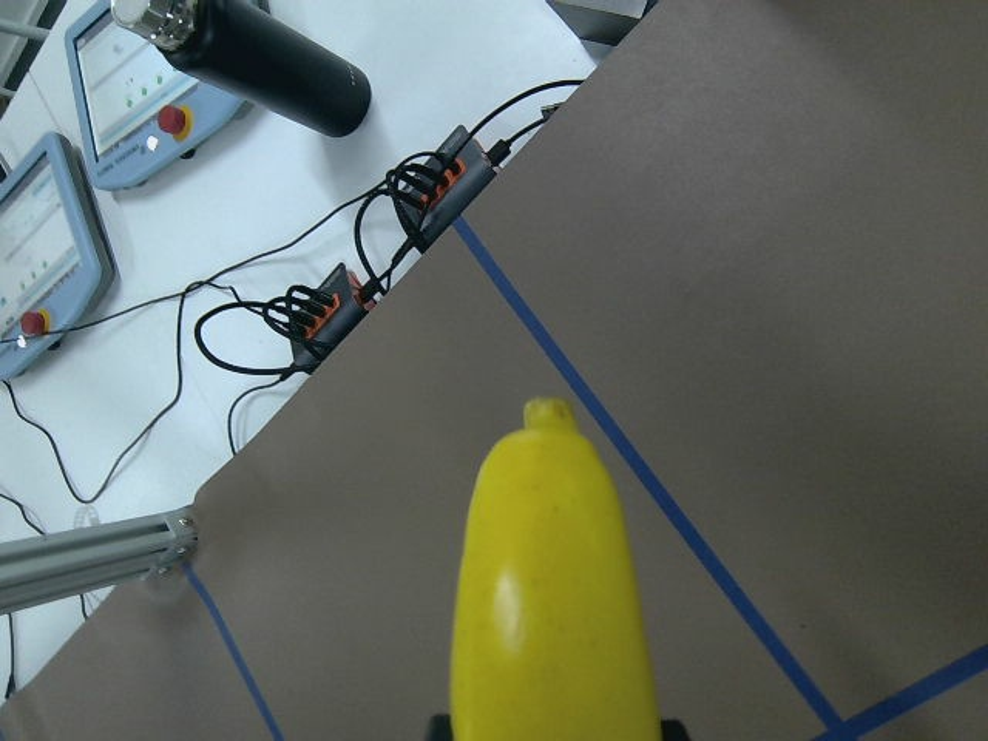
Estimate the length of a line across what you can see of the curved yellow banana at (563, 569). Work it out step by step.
Actual span ≈ 3.3 cm
Edges: (462, 569), (632, 569)
Span in the image = 632 - 462 = 170 px
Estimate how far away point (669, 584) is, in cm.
44.7
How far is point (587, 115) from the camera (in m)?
0.476
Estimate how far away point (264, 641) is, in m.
0.622
